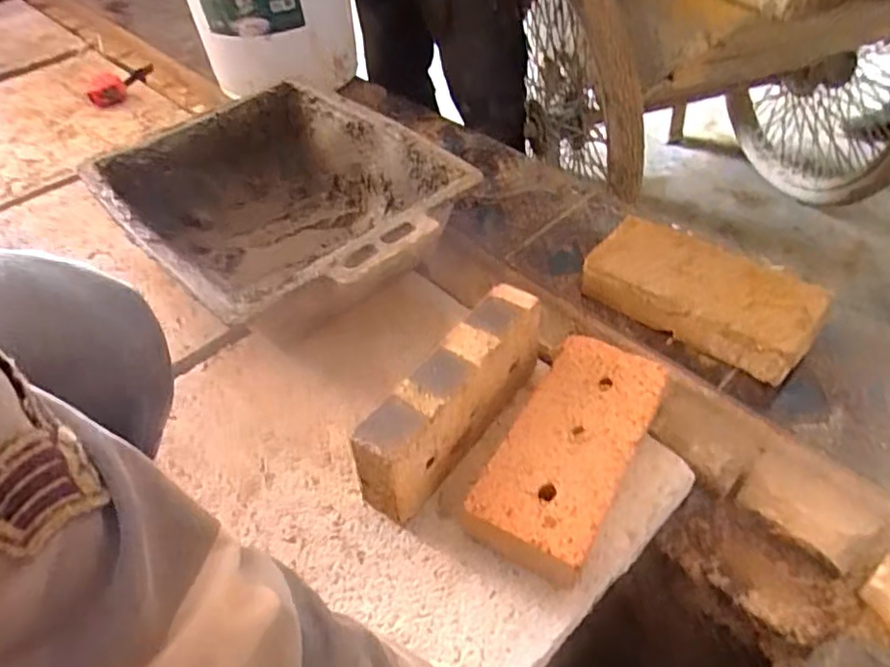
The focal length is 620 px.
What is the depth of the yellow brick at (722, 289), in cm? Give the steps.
Opposite edges: (599, 243), (812, 345)
Physical span ≈ 26.2 cm
Span in the image = √((812 - 599)² + (345 - 243)²) = 236 px
Depth = focal length × physical span / span in the image = 620 × 26.2 / 236 = 68.8 cm
